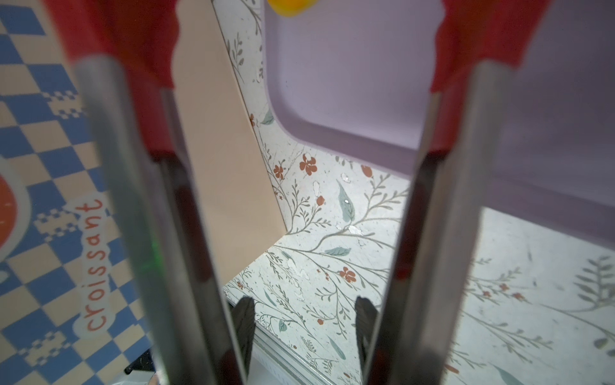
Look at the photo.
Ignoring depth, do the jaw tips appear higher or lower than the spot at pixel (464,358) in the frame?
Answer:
higher
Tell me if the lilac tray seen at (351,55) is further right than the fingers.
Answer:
yes
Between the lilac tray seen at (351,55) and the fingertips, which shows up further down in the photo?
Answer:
the fingertips
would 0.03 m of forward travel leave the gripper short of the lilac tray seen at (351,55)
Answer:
yes
